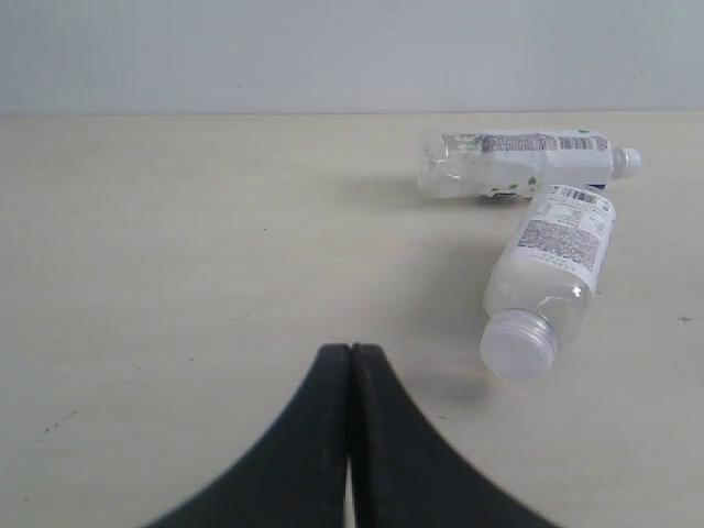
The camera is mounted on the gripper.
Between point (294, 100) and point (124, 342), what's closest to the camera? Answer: point (124, 342)
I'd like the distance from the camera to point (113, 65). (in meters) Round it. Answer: 0.61
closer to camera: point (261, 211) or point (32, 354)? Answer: point (32, 354)
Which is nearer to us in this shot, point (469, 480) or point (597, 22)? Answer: point (469, 480)
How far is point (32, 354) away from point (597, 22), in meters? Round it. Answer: 0.67
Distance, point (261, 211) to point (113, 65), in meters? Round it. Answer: 0.28
